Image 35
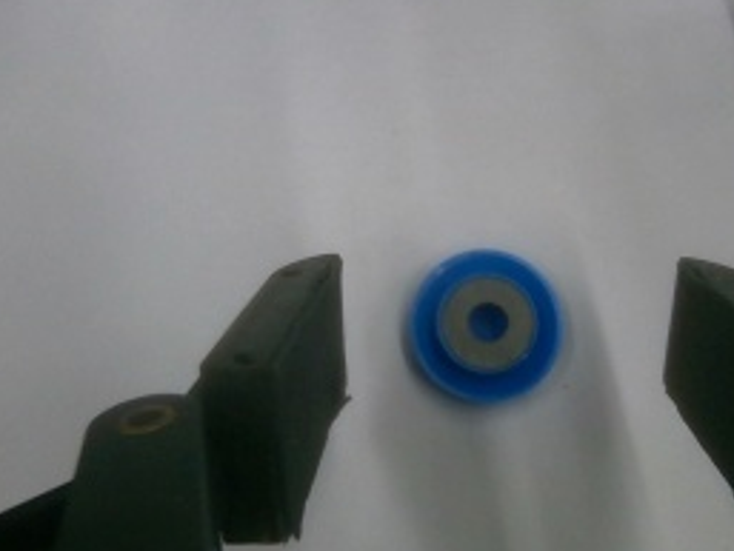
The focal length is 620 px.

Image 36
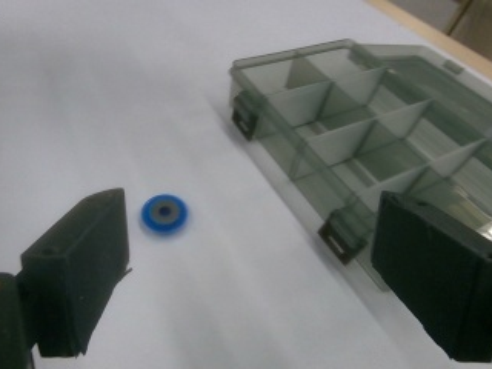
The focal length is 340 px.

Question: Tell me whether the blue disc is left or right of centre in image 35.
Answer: right

